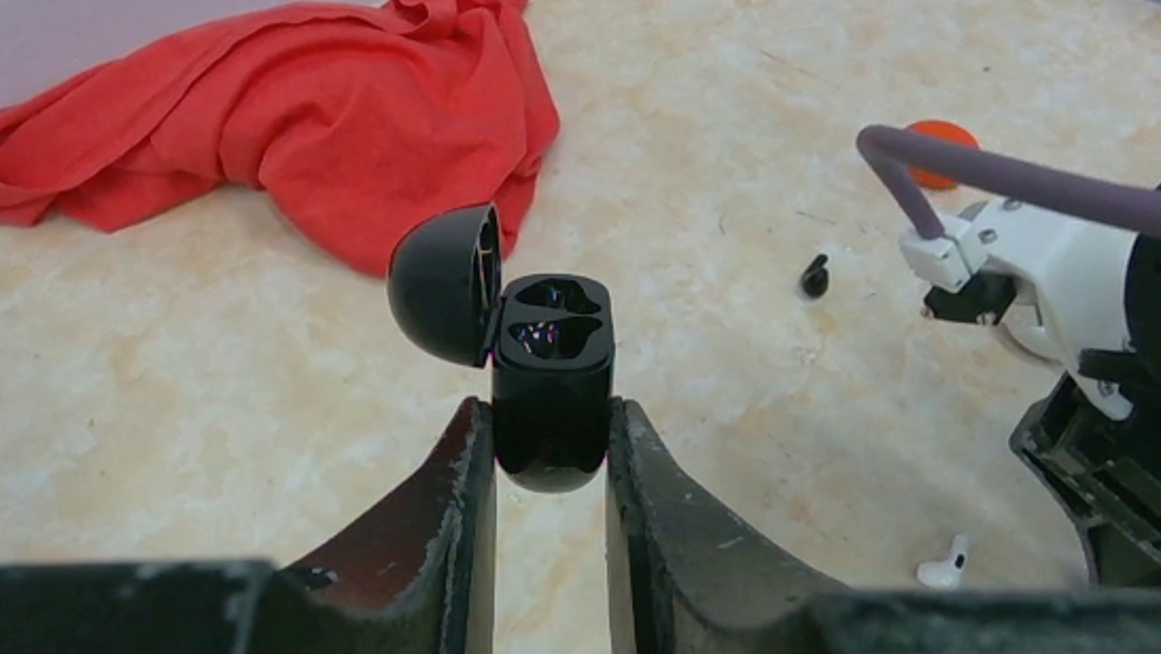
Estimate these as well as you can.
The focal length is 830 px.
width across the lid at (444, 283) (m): 0.02
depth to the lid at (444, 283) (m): 0.13
